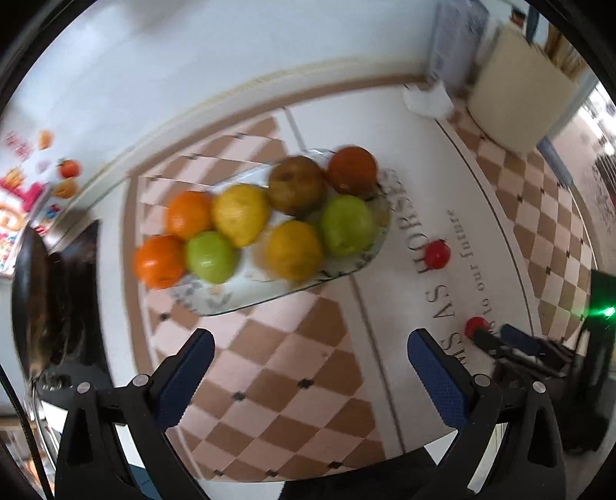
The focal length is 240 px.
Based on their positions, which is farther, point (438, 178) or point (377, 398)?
point (438, 178)

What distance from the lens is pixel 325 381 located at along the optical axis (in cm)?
23.3

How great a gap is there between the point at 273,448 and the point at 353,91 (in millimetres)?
543

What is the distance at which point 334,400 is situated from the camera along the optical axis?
0.227 m

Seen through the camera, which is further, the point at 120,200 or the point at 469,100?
the point at 120,200

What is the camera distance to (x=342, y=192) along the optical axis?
0.743 ft

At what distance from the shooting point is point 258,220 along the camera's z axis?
9.14 inches

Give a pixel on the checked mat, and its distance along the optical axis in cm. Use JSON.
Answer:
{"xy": [292, 377], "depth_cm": 23.8}

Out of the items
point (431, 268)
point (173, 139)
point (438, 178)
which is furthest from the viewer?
point (173, 139)

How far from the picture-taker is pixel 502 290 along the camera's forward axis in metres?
0.227

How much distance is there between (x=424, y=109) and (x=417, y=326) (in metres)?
0.330

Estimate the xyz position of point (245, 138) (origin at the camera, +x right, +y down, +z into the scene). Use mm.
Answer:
(-100, -191, 322)

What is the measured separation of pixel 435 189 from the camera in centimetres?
26.7

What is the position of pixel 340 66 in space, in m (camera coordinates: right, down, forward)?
(0.053, -0.331, 0.297)

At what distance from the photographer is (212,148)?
326mm

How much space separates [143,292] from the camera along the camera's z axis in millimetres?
285

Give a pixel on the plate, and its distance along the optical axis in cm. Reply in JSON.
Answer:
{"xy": [269, 296], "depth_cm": 23.5}

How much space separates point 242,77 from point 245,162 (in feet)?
0.514

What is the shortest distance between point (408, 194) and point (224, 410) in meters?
0.356
